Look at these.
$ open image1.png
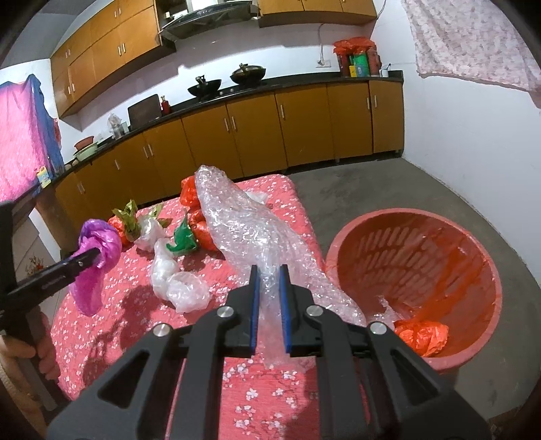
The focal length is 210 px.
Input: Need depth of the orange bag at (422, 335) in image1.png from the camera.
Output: 8.5 in
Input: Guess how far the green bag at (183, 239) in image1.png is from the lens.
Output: 11.4 in
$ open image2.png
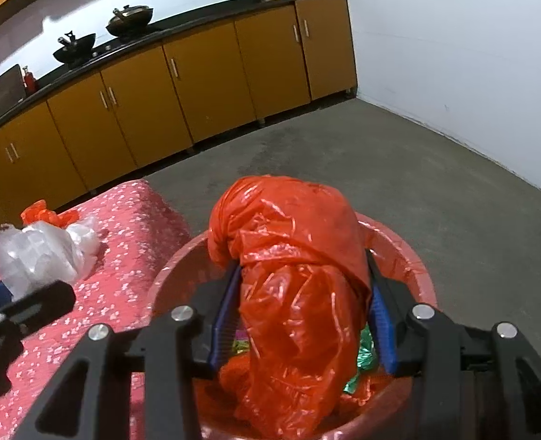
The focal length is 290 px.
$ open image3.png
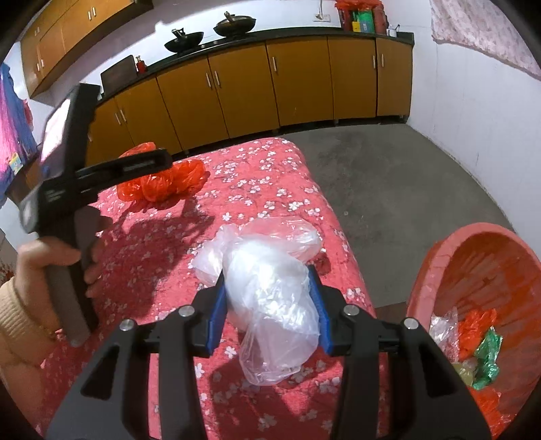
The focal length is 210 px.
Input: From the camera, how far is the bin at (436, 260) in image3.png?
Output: 4.7 in
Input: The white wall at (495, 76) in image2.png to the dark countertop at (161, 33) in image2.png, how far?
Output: 63.3 in
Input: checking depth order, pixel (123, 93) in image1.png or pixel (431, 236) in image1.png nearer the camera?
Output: Pixel (431, 236) in image1.png
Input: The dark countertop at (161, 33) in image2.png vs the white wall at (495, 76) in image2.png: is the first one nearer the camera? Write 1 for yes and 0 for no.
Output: 0
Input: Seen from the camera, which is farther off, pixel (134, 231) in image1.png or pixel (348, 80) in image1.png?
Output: Pixel (348, 80) in image1.png
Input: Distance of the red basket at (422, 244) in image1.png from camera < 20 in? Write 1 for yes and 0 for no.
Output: 1
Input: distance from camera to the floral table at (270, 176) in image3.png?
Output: 9.2 in
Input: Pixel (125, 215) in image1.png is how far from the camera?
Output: 12.0 in
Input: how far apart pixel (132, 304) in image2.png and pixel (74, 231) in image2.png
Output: 5.4 in
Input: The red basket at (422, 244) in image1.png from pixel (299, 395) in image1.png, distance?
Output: 13.1 in
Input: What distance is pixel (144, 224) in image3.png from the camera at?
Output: 8.6 in
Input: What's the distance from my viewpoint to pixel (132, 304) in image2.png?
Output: 11.3 in
